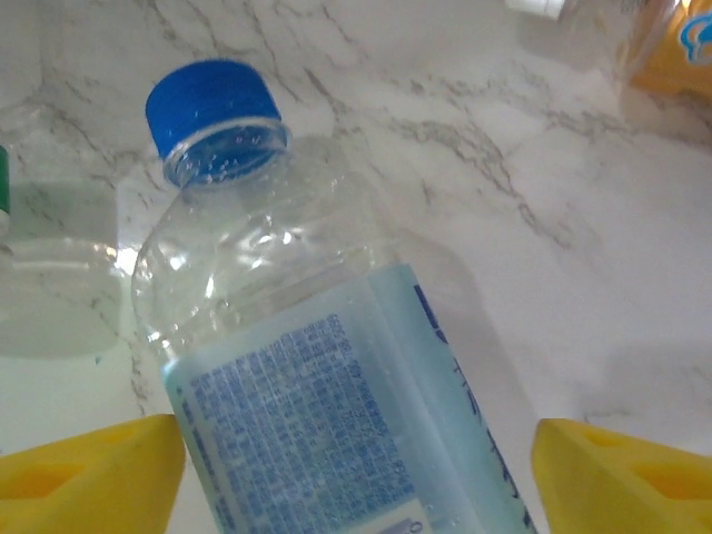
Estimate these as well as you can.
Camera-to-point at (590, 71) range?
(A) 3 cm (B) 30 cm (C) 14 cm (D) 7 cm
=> C
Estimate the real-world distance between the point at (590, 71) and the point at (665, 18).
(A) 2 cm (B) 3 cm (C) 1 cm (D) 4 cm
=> D
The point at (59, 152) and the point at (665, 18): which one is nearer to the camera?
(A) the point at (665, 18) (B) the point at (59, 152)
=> A
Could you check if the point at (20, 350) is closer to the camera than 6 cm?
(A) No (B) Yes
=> A
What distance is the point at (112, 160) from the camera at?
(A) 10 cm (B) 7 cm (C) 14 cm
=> C
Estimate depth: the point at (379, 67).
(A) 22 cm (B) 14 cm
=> B
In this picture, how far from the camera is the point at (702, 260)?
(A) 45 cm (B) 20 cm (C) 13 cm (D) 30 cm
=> C
